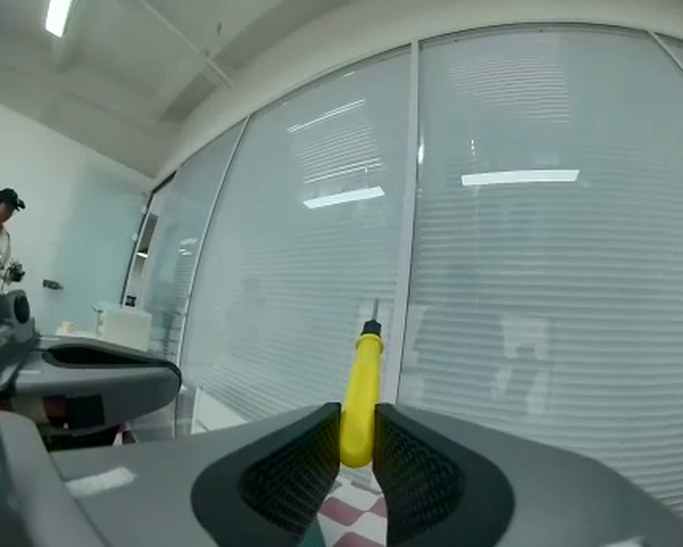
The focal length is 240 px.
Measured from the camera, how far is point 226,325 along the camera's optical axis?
889 mm

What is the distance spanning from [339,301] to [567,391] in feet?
1.872

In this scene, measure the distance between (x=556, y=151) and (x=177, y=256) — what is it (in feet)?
5.938

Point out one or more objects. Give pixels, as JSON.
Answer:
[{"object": "handle", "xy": [361, 391]}]

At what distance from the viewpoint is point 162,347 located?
1.185 m

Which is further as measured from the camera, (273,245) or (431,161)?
(273,245)

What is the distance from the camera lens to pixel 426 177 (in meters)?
0.609

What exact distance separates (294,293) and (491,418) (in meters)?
0.617

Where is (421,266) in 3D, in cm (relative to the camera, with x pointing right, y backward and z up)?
(19.1, -55.2, 1.9)

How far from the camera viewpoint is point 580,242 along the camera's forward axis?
0.368 metres

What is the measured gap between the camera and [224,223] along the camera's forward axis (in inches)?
43.51

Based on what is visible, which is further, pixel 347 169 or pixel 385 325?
pixel 347 169

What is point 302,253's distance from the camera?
0.762 meters

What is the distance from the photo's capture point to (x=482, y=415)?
15.41 inches

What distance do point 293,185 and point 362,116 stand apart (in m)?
0.366

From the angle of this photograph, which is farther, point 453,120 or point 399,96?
point 399,96

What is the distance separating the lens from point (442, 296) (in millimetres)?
506

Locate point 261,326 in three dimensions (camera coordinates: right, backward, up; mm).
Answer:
(-272, -780, -177)
